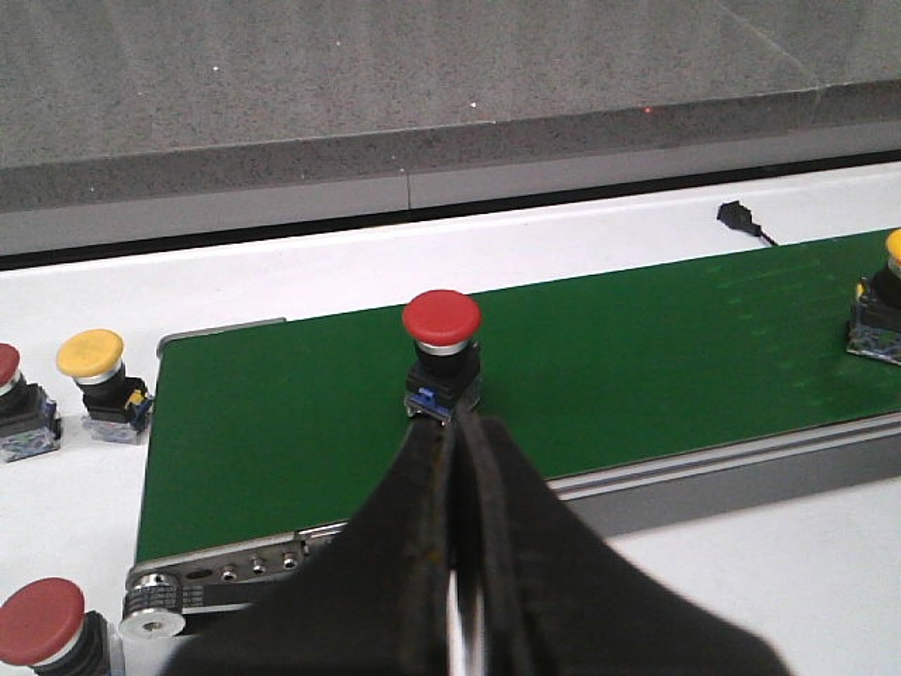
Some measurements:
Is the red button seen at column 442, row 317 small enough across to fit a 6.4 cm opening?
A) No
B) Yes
B
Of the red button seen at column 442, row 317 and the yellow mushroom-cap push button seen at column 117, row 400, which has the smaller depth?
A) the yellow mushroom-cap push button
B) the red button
B
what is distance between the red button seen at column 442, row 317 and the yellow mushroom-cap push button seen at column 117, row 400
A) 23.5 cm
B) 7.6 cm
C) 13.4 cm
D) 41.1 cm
A
